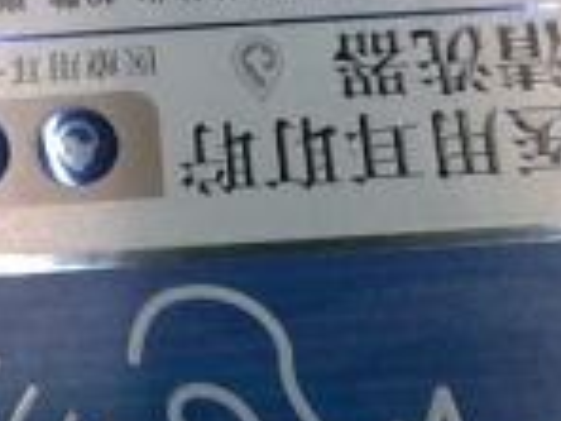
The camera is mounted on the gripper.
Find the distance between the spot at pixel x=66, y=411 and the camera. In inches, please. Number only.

2.5

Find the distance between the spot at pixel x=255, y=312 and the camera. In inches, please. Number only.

2.7

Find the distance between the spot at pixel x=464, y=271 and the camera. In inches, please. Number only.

2.9

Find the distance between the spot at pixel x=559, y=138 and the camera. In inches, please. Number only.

3.1

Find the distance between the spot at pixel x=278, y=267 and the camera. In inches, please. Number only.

2.8

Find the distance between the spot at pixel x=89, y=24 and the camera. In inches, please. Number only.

2.9

